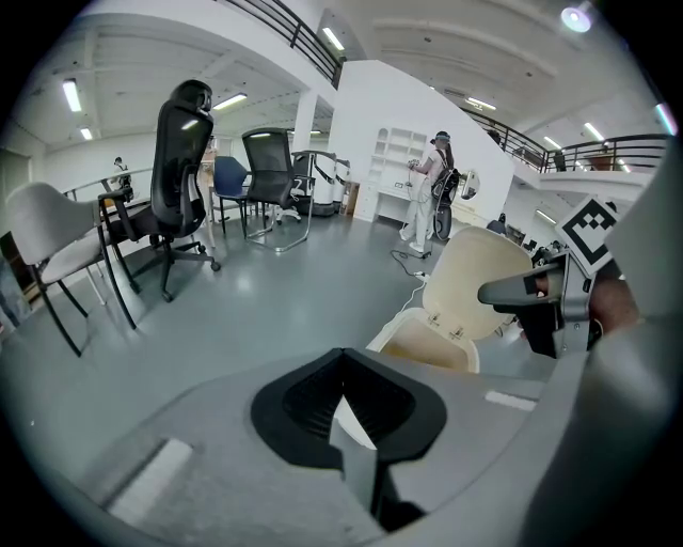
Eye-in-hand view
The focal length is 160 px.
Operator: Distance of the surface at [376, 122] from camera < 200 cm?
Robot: No
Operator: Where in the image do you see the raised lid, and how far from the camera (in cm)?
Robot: [475, 279], 28 cm
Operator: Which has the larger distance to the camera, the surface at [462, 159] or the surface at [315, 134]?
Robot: surface at [315, 134]
